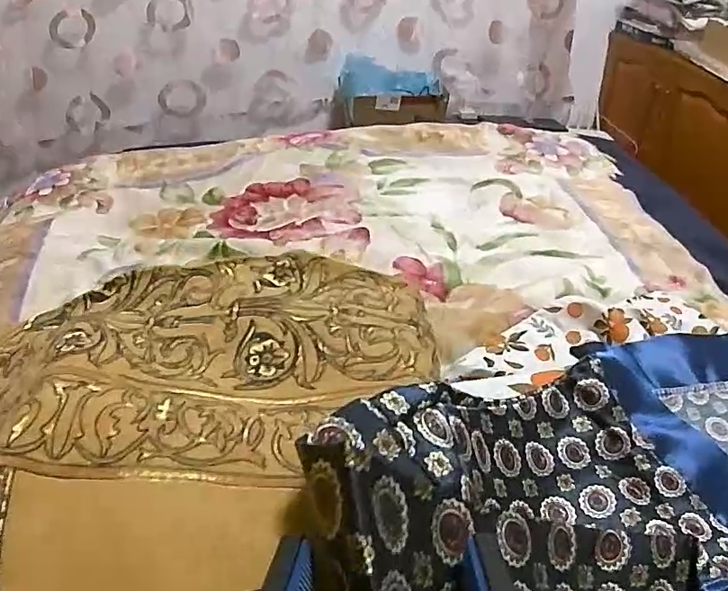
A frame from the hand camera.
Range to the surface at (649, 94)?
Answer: 1698 millimetres from the camera.
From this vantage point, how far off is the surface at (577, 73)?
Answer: It's 1894 millimetres away.
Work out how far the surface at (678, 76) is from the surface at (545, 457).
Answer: About 1854 millimetres apart.
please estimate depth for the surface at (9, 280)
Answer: Around 732 millimetres.
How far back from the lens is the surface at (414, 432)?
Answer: Around 124 millimetres.
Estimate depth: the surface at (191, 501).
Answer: Approximately 124 millimetres.
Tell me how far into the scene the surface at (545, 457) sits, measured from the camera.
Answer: Roughly 191 millimetres.
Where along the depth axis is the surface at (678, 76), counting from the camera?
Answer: That's 1545 millimetres.
